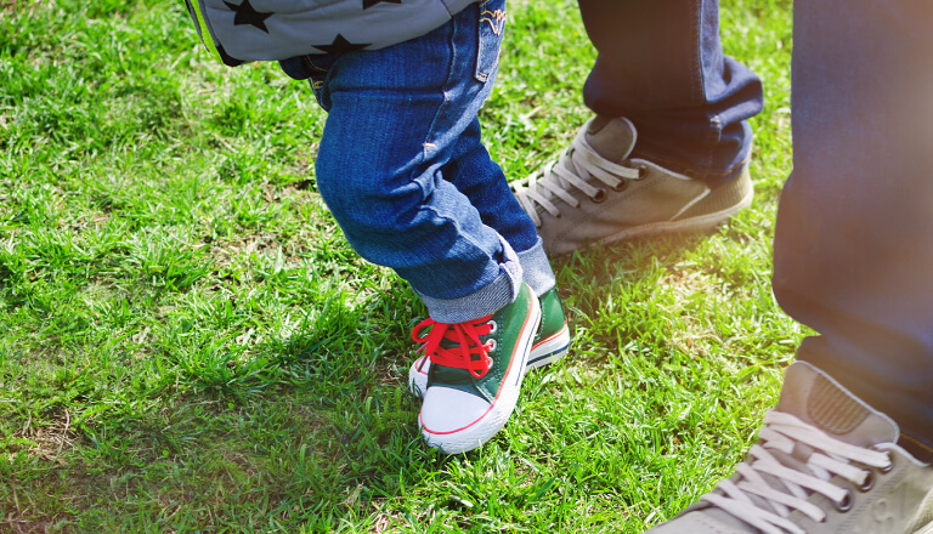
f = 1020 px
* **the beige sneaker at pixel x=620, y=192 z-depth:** 93.6cm
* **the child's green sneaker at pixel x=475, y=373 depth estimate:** 78.6cm
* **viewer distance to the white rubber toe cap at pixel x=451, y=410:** 77.9cm
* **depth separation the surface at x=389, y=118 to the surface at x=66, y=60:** 48.4cm
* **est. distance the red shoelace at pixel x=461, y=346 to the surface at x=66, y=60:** 64.5cm
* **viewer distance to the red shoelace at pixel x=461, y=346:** 78.8cm
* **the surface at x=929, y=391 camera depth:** 63.9cm
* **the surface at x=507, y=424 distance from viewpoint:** 80.8cm
